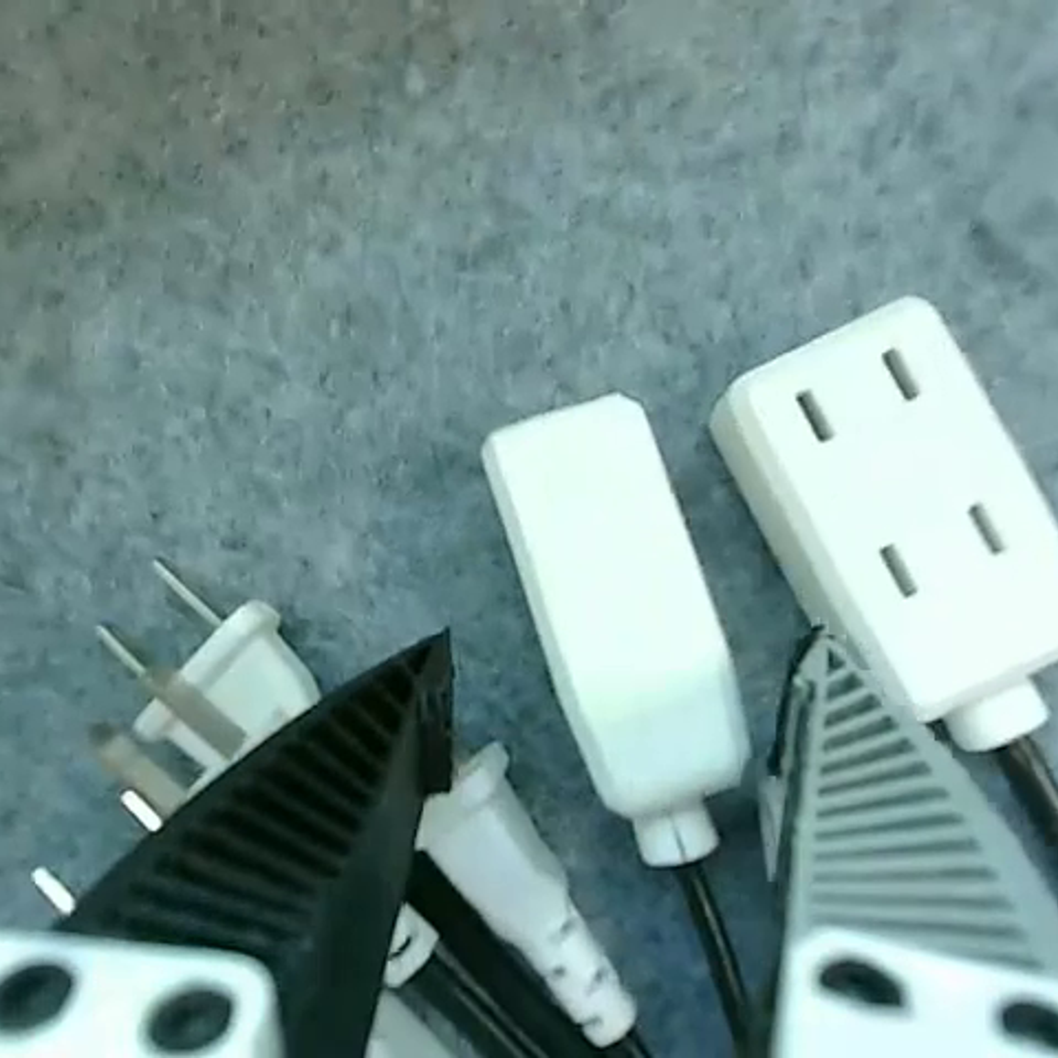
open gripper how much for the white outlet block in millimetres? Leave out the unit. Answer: 22
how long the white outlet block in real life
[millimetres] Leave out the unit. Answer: 61
